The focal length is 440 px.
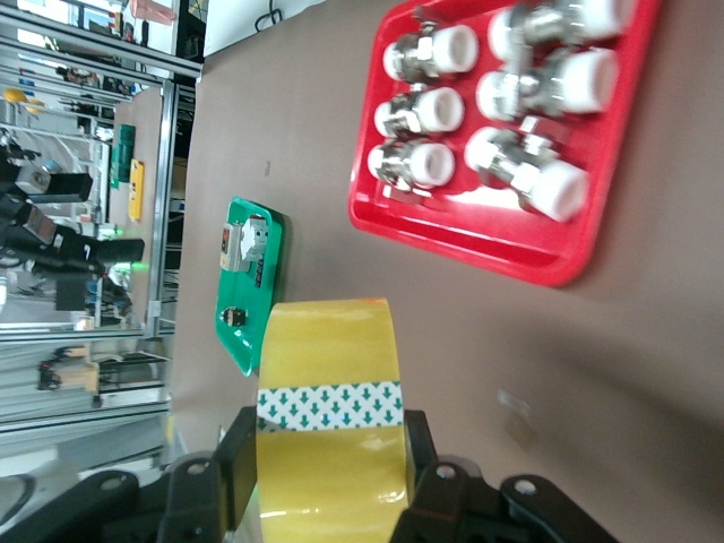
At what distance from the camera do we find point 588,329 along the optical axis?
339 millimetres

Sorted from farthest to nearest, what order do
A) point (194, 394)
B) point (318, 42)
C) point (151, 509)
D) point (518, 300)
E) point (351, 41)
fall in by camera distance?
point (194, 394), point (318, 42), point (351, 41), point (518, 300), point (151, 509)

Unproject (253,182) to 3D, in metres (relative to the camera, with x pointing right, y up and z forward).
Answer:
(-0.242, 0.198, 0.954)

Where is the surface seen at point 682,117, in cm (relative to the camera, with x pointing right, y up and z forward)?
(21.3, 10.5, 29.0)

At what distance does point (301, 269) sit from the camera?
753 mm

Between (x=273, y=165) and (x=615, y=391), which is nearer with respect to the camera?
(x=615, y=391)

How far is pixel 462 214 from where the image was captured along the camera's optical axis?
0.450 meters

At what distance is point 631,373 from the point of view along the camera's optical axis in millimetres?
312

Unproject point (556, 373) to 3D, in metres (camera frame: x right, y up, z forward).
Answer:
(0.158, -0.083, 0.360)

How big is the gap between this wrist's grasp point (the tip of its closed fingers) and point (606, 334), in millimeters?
253

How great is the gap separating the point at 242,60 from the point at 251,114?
175 mm

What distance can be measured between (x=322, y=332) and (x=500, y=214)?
290 mm

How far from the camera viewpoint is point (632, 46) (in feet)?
0.956

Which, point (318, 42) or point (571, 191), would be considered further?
point (318, 42)

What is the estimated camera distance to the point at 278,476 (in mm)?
144

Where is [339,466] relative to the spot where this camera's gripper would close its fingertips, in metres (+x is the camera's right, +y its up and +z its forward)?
(0.003, -0.004, -0.019)

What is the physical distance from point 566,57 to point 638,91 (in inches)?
2.26

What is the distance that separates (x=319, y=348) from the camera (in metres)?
0.161

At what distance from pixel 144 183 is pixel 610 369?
250.4 cm

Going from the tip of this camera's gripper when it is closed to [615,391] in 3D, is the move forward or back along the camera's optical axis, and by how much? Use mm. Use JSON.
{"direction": "forward", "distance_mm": 157}

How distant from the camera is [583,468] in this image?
0.339 metres

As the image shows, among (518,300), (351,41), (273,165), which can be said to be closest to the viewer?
(518,300)

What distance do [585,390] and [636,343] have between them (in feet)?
0.183

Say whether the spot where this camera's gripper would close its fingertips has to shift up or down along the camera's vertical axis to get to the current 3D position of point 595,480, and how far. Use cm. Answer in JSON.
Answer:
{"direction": "down", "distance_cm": 9.8}

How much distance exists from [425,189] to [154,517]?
1.418ft

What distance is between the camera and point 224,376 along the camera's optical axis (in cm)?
108.5

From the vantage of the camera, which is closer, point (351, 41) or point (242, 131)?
point (351, 41)
